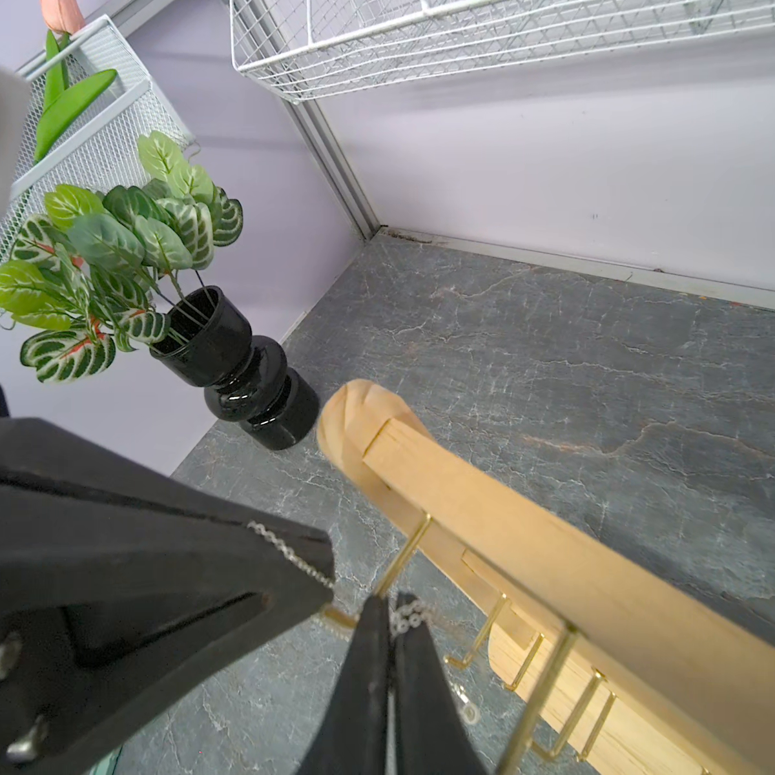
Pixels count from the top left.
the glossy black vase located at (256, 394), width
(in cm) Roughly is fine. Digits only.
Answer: 10
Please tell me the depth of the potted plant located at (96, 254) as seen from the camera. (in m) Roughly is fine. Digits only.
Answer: 0.36
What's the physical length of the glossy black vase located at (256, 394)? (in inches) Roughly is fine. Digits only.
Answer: 8
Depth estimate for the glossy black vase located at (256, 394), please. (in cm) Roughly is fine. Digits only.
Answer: 47
